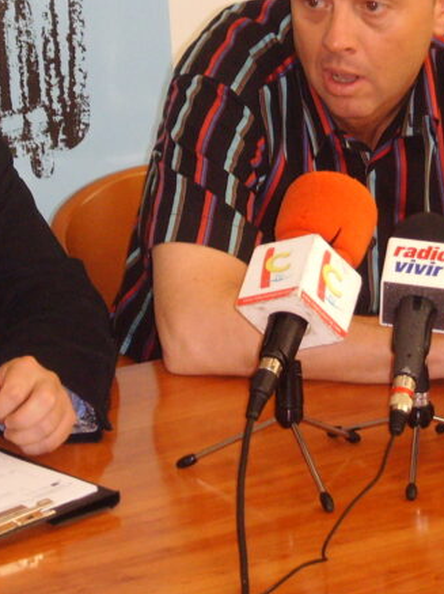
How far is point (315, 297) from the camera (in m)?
2.280
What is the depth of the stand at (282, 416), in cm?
231.0
